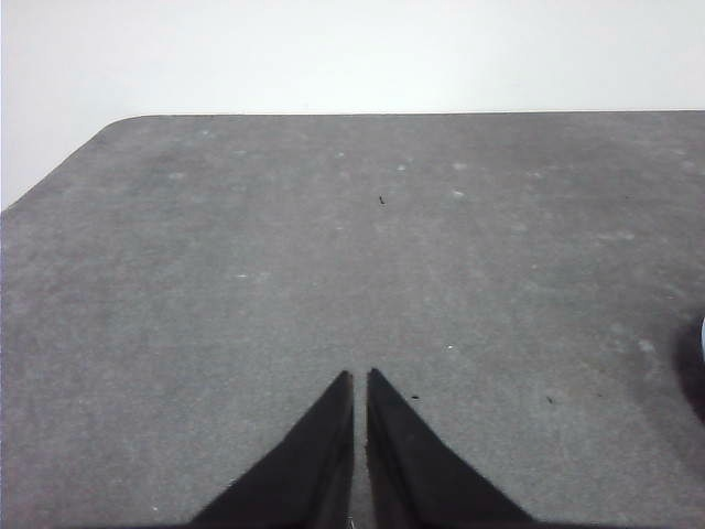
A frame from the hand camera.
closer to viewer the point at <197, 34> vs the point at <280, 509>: point at <280, 509>
